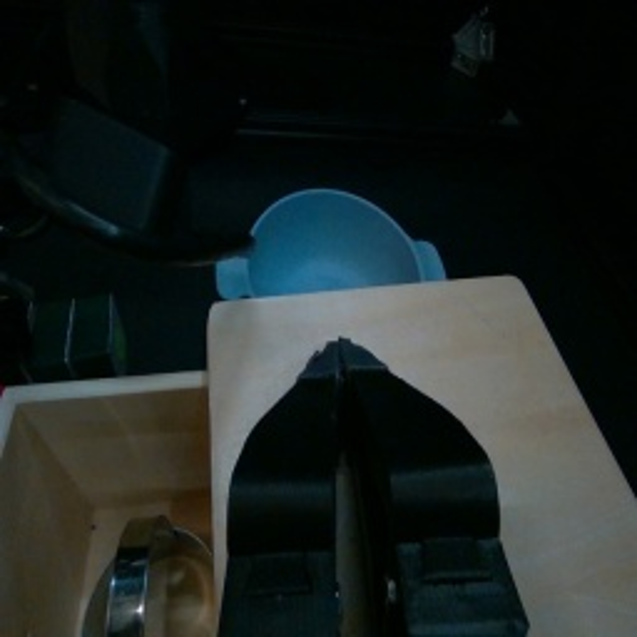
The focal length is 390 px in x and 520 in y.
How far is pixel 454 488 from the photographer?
72 millimetres

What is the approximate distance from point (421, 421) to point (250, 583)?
0.044 metres

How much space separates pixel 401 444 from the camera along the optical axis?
8.1 cm

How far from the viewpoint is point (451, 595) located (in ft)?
0.217

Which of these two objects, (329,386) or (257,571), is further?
(329,386)

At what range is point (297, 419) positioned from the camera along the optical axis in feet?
0.303

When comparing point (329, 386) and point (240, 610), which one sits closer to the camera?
point (240, 610)

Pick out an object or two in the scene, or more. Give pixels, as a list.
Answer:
- wooden box (436, 376)

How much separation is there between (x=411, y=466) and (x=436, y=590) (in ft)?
0.053

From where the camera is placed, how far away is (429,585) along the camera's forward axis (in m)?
0.067

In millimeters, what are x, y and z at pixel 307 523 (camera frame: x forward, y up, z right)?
(71, -28, -2)

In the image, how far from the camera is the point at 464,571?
0.225ft

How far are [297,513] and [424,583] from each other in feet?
0.079

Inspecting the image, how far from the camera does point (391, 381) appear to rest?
0.107 m

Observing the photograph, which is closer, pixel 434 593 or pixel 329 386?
pixel 434 593

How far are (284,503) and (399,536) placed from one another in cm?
2.2

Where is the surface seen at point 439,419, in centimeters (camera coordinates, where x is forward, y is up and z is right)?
(8.8, -1.7, 2.8)

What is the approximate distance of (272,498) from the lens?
7.2 cm
